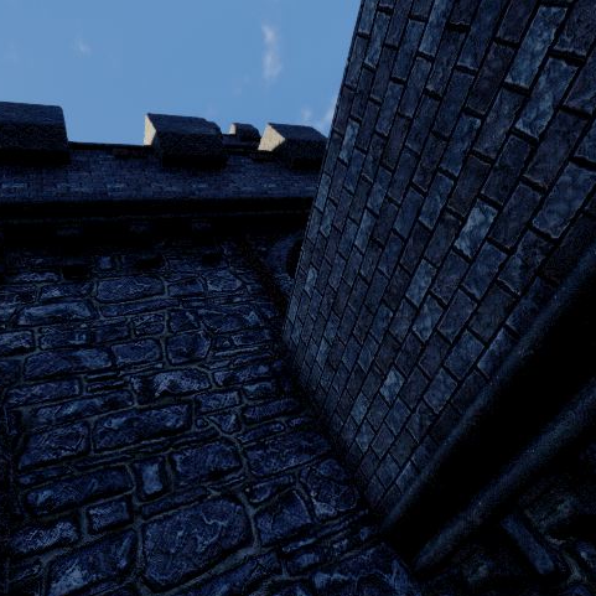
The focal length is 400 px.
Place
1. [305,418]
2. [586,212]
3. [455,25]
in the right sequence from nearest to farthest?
[586,212], [455,25], [305,418]

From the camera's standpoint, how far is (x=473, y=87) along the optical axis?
2325 mm

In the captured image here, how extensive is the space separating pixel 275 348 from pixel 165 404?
5.29 ft

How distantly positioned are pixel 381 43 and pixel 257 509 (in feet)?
13.4

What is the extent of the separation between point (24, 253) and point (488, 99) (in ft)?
20.8

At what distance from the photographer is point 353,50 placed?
10.5 feet

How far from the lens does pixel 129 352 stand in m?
4.87

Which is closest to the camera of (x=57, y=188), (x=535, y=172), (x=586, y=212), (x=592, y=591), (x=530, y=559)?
(x=586, y=212)

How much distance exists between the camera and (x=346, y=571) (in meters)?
3.48

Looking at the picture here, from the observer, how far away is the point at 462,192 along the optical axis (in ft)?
8.17

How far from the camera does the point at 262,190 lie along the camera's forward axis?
27.0 feet

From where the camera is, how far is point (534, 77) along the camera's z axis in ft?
6.62

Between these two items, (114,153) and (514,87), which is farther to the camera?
(114,153)

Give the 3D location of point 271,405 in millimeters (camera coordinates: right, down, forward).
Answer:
(-303, 1266, 4677)

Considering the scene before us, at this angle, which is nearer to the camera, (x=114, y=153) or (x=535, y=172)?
(x=535, y=172)

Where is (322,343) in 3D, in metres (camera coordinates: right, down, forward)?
(0.27, 0.49, 4.29)

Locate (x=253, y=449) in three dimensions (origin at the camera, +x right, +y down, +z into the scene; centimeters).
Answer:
(-47, 159, 420)

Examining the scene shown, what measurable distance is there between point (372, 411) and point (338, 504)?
106 centimetres

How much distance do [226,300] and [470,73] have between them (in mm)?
4436

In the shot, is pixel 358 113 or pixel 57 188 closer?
pixel 358 113

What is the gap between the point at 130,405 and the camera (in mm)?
4311

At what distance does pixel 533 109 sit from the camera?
6.72 feet

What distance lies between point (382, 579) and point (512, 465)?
180 cm
